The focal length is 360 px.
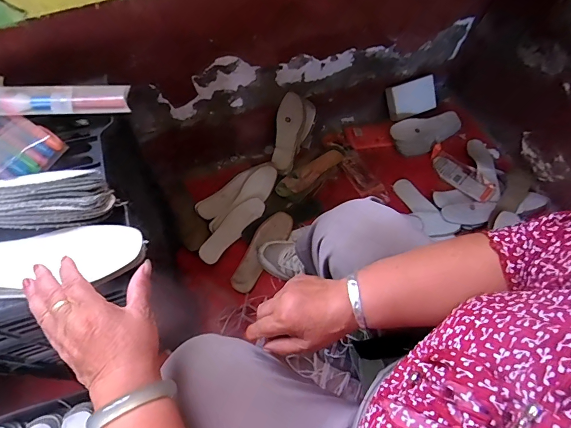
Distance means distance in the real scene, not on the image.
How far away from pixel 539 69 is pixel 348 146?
50.7 cm

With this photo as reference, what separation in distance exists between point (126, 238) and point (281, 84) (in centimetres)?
63.6

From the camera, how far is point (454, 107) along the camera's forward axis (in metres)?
1.172

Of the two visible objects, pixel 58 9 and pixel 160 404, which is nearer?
pixel 160 404

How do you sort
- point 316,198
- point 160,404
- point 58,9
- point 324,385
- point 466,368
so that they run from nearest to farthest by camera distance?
point 466,368
point 160,404
point 58,9
point 324,385
point 316,198

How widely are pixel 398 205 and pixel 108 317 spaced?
33.08 inches

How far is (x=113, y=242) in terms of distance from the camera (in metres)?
0.407

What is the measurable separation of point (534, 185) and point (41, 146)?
118.1 centimetres

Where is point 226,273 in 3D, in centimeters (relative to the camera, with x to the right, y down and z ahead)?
(-14.5, 14.4, 88.8)

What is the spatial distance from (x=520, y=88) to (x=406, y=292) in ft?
2.947

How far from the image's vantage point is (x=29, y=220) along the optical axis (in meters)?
0.393

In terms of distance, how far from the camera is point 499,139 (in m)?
1.095

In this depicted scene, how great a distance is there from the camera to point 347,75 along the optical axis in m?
1.000

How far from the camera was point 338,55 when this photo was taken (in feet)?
3.013

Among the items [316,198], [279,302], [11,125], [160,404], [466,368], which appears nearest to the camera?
[466,368]

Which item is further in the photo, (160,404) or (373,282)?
(373,282)

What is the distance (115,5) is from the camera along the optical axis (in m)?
0.600

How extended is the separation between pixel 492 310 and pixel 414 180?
0.779 metres

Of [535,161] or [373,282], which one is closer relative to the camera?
[373,282]

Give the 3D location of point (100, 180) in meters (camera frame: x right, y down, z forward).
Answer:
(-0.215, -0.039, 0.423)

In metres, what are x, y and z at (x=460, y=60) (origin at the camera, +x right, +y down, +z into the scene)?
(0.527, -0.461, 1.093)

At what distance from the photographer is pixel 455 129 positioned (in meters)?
1.125

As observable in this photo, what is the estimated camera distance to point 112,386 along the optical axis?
308 millimetres
